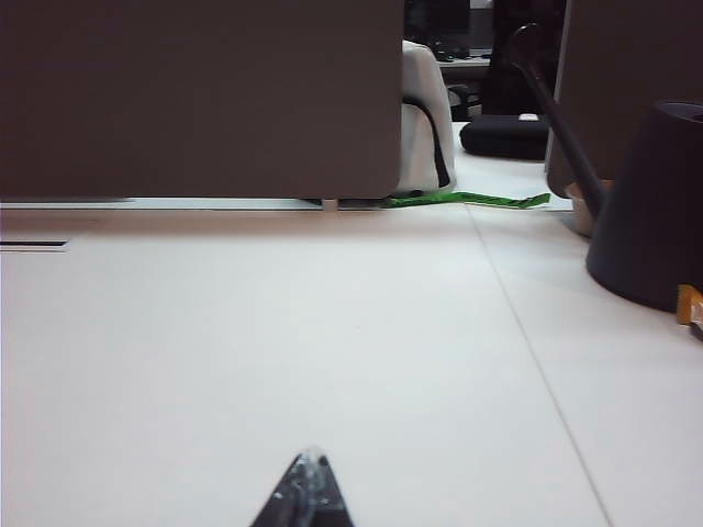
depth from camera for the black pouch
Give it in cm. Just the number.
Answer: 98.8
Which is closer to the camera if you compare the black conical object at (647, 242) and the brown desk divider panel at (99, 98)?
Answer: black conical object
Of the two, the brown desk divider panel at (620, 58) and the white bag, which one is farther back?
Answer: white bag
